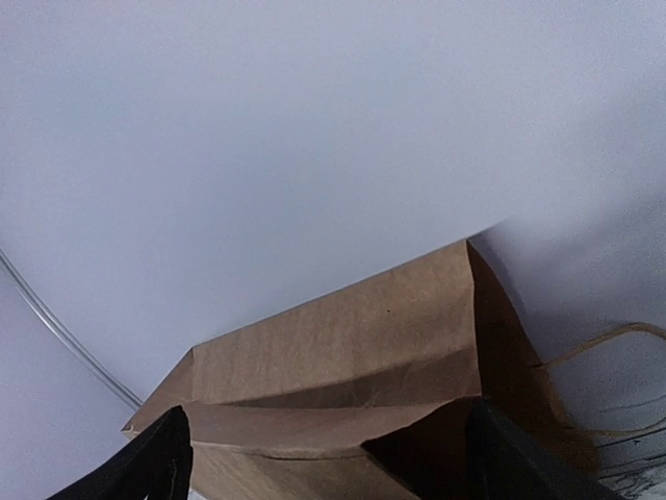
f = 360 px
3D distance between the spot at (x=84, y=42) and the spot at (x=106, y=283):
12.2 inches
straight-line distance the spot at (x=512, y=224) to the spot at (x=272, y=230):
5.2 inches
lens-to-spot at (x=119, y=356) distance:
24.2 inches
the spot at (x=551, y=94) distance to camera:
4.2 inches
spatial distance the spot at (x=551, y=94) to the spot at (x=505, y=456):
4.8 inches
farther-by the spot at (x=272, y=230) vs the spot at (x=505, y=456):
5.6 inches
